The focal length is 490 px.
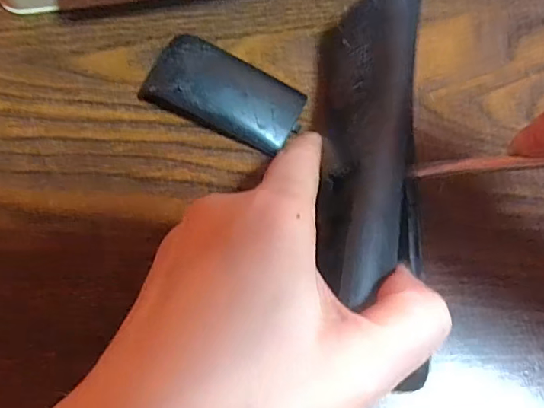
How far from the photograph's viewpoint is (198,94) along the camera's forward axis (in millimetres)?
208

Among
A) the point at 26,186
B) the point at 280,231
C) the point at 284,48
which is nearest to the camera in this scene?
the point at 280,231

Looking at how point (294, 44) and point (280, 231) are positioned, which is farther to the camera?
point (294, 44)

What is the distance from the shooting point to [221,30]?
23.4cm

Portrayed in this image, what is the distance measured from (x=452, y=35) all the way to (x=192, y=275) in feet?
0.575

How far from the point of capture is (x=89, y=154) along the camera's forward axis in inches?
8.47

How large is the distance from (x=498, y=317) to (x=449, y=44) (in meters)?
0.125

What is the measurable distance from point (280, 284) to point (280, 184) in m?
0.031

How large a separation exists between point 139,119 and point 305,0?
0.099m

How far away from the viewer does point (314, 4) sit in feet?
0.782

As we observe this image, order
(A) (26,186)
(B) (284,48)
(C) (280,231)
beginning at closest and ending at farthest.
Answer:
(C) (280,231) → (A) (26,186) → (B) (284,48)

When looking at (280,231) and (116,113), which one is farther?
(116,113)

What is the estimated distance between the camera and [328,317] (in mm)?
132

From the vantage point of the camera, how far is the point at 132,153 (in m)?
0.216

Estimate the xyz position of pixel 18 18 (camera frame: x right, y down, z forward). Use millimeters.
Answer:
(-120, -88, 235)

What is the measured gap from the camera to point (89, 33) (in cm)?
23.3

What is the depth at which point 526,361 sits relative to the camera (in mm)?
192

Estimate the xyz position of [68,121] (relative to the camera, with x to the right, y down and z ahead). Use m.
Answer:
(-0.090, -0.037, 0.219)

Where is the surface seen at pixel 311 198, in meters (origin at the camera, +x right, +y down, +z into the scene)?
(0.012, -0.002, 0.151)

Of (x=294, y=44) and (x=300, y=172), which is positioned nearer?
(x=300, y=172)

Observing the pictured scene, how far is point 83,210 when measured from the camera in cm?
20.8

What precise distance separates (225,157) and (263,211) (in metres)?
0.080
